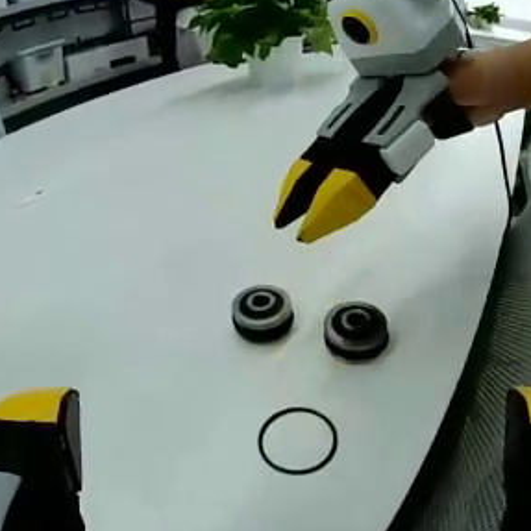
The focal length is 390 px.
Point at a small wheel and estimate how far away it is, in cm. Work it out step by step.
Pixel: (261, 311)
Edge pixels: (232, 314), (293, 314)
Apparent size = 293 − 232 = 61 px
True size ≈ 4.2 cm
Depth = focal length × true size ÷ apparent size = 390 × 4.2 ÷ 61 = 26.9 cm
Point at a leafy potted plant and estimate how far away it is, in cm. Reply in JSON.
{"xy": [248, 19], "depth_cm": 82.4}
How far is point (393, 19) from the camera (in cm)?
21.1
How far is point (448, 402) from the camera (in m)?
0.207
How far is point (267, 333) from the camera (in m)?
0.254
